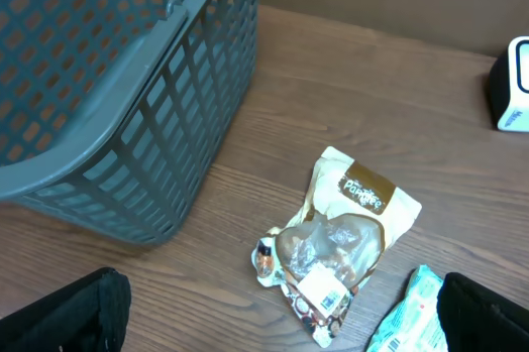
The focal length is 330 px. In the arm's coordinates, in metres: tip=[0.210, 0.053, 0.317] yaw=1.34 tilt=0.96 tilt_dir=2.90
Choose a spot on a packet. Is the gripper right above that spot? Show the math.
Packet: at (314, 257)
Spot straight below the gripper: (276, 336)
Gap right in the image ≈ 0.044 m
Gap up in the image ≈ 0.082 m
Image right, in the arm's axes = (cos(yaw), sin(yaw)) = (cos(1.34), sin(1.34)) = (0.229, 0.973)
Image up, in the arm's axes = (-sin(yaw), cos(yaw)) = (-0.973, 0.229)
Move = gap right × image right + gap up × image up = 0.044 × (0.229, 0.973) + 0.082 × (-0.973, 0.229) = (-0.070, 0.062) m
Goal = tip + move = (0.210, 0.053) + (-0.070, 0.062) = (0.140, 0.115) m
Distance to move = √((-0.070)² + 0.062²) = 0.094 m
Lined up (within 0.02 m)? 0.094 ≥ 0.02, so no
